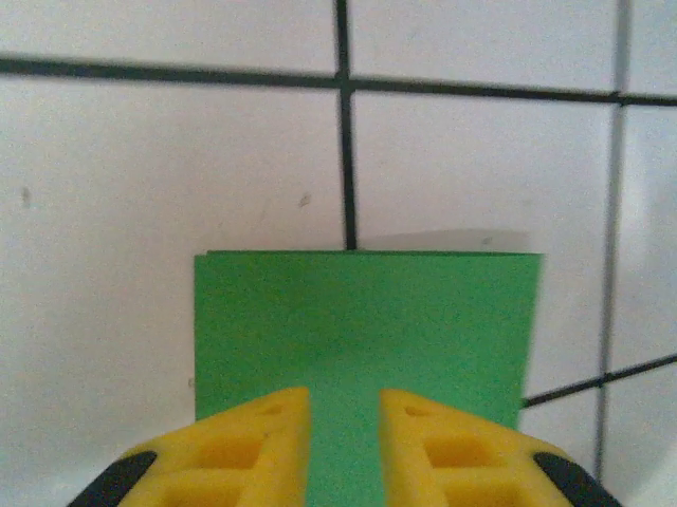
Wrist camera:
**Question:** Point to the sheet, then give the depth in mm.
**Answer:** <365, 317>, 113 millimeters

**Question:** Distance, the spot at <571, 480> to the spot at <501, 484>?
**Answer:** about 10 millimeters

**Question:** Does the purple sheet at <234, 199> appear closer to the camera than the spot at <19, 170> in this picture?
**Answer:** not in view

